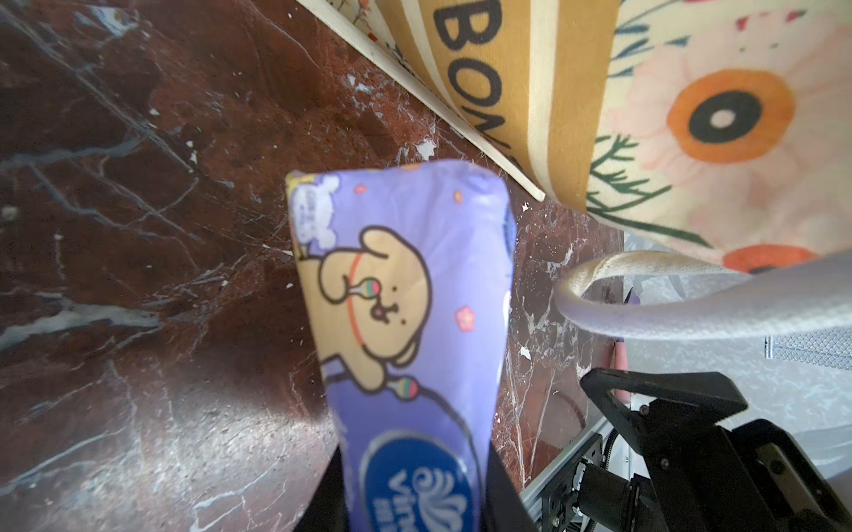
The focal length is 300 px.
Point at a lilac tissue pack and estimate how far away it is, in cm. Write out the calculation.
Location: (404, 237)
Edges: (318, 357), (505, 342)
Span in the image = √((505 - 318)² + (357 - 342)²) = 188 px
Actual span ≈ 3.7 cm
Depth = focal length × actual span / span in the image = 300 × 3.7 / 188 = 5.9 cm
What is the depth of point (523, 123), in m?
0.124
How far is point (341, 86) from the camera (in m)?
0.187
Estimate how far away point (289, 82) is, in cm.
16.5
